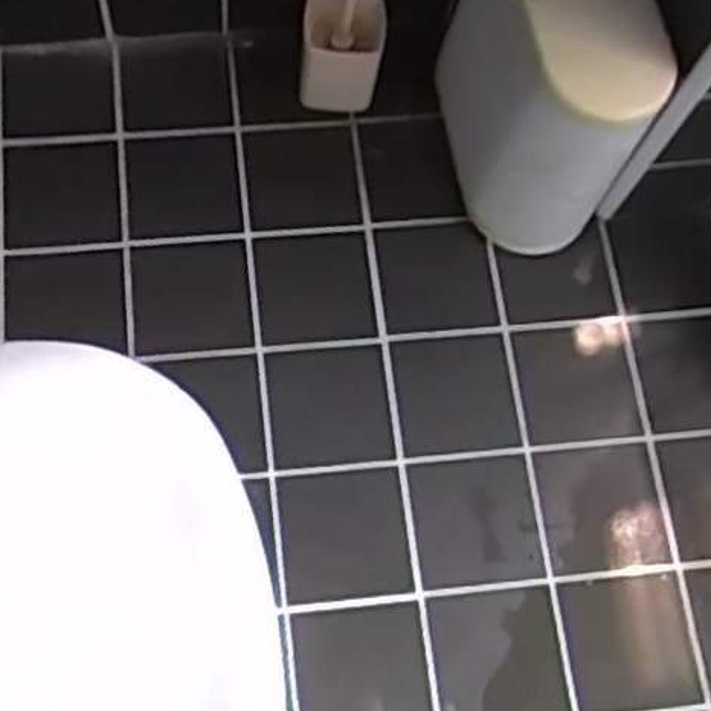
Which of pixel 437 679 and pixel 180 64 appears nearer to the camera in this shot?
pixel 437 679

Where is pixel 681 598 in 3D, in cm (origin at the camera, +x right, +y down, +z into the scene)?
(36.5, 27.2, 118.4)

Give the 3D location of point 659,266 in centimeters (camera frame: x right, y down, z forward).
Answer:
(37.7, -11.1, 129.3)

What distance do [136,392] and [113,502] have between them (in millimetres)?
84

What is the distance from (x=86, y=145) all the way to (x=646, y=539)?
82.8 cm

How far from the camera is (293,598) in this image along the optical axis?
3.792ft

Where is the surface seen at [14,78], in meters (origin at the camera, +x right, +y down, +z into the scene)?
(-0.449, -0.364, 1.323)

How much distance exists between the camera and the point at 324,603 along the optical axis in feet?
3.78

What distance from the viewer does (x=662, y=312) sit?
50.51 inches

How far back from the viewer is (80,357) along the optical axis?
766mm

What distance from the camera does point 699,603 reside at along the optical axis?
1182mm

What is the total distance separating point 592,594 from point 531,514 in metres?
0.11

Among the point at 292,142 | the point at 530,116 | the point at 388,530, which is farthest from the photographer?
the point at 292,142

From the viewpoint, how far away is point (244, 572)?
76.0 centimetres

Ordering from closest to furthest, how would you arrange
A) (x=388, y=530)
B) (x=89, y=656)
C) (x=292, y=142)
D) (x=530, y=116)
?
1. (x=89, y=656)
2. (x=530, y=116)
3. (x=388, y=530)
4. (x=292, y=142)

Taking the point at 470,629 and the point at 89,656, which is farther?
the point at 470,629

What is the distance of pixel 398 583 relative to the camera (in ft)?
3.80

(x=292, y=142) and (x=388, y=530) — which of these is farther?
(x=292, y=142)

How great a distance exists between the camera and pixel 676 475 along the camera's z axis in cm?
121.4

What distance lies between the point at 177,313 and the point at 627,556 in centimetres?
59.4

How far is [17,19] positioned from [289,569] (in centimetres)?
76.3

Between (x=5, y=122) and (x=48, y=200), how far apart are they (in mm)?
162

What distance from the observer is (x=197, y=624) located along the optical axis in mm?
752
